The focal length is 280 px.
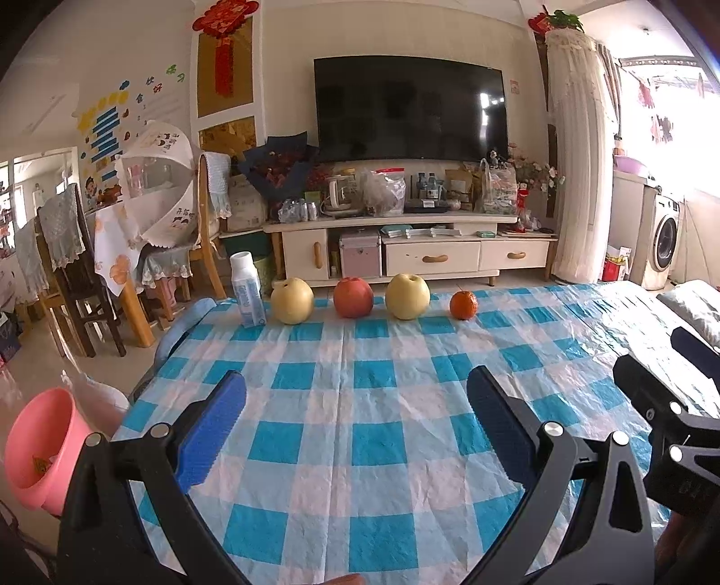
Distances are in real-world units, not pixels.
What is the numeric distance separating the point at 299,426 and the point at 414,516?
6.41 inches

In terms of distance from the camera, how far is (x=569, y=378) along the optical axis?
0.297 metres

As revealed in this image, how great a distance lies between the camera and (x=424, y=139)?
4.743 feet

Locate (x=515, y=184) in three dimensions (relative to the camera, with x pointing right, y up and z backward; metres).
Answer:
(0.946, 0.649, -1.350)

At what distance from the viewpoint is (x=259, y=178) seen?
133.4cm

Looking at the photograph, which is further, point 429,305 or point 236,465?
point 429,305

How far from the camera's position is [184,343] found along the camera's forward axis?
447 millimetres

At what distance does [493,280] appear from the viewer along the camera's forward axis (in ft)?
5.210

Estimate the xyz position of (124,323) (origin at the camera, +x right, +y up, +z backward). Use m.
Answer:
(-1.576, -0.202, -1.384)

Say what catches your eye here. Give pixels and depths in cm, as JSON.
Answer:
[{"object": "worktop", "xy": [360, 450], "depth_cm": 25.5}, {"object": "cream cabinet", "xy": [405, 251], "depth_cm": 146.9}, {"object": "dark television", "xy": [409, 107], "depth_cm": 135.6}]

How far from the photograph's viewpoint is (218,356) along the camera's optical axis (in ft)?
1.341

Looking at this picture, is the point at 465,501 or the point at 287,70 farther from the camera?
the point at 287,70

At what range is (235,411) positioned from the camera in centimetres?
9.6

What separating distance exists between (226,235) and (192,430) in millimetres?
1641

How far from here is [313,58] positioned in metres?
1.234

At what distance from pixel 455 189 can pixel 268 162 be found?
1115 mm

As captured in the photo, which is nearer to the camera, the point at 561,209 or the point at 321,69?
the point at 321,69

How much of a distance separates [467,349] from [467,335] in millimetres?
40
